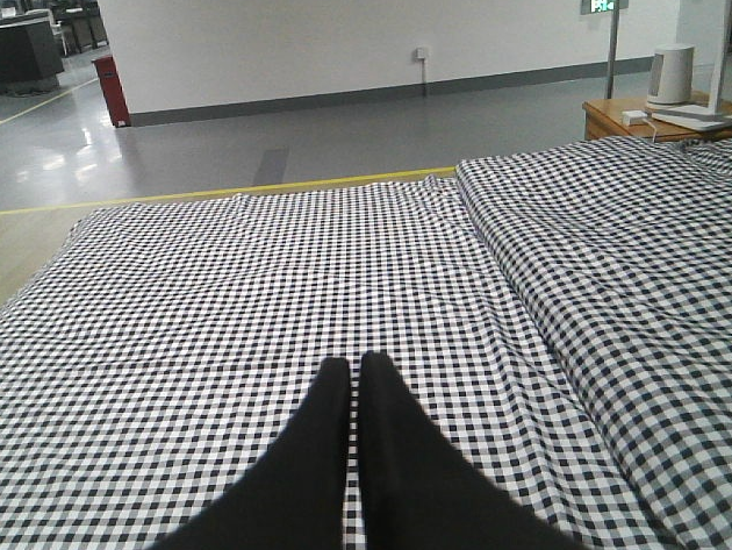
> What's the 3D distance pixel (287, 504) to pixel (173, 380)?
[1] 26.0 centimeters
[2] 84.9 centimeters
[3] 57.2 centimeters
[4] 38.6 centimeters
2
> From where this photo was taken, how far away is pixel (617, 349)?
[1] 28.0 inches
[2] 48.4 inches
1
